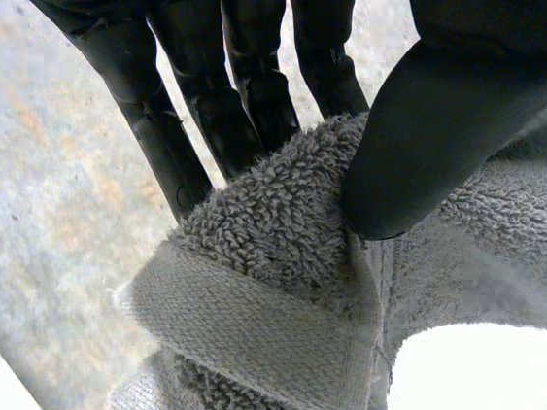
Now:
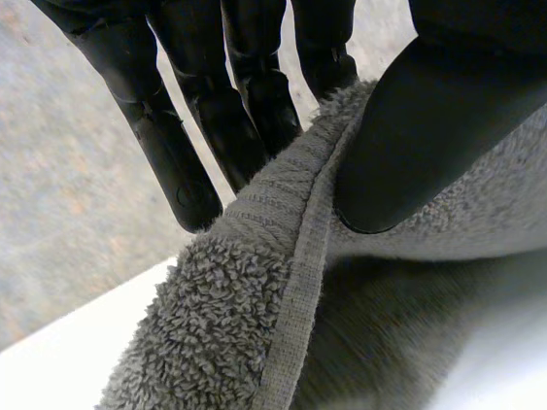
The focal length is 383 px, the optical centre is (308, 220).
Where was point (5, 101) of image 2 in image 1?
[146, 258]
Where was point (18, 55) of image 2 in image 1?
[156, 220]
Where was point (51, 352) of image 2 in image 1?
out of view
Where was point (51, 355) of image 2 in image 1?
out of view
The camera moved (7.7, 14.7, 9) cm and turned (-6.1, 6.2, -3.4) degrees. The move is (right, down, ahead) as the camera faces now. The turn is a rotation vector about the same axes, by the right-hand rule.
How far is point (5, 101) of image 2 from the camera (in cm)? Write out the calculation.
Same point in image 1: (146, 258)
Lens distortion: small
Corrected for the turn = (146, 258) rotated by (6.1, -6.2, 3.4) degrees = (94, 207)
Disparity in y = 207 − 101 = 106 px
Pixels from centre = 207 − 220 = -13 px
Depth = (focal length × move down − pixels from centre × move ahead) / disparity = (383 × 14.7 − (-13) × 9) / 106 = (5630.1 − (-117)) / 106 = 5747.1 / 106 = 54.2 cm
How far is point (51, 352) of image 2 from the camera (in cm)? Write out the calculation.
Same point in image 1: out of view, so can't triangulate
Depth ≈ 47.1 cm
